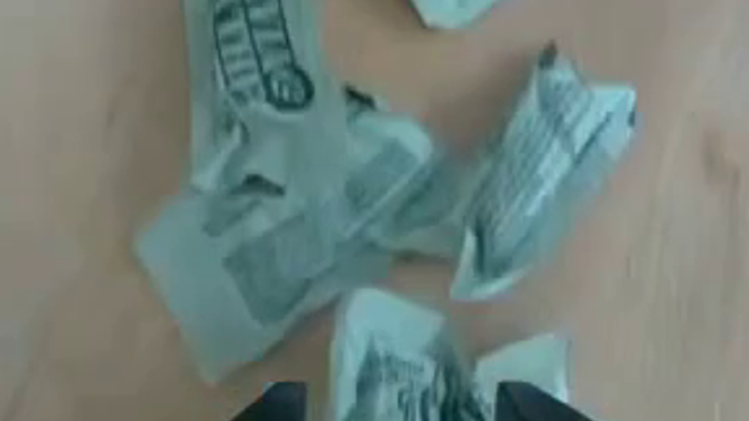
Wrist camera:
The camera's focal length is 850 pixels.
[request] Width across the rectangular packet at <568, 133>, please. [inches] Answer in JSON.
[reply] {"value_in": 0.7}
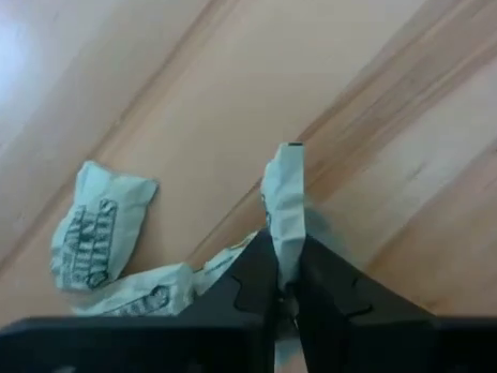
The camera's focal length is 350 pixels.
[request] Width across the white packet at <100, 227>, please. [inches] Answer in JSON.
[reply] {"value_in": 1.1}
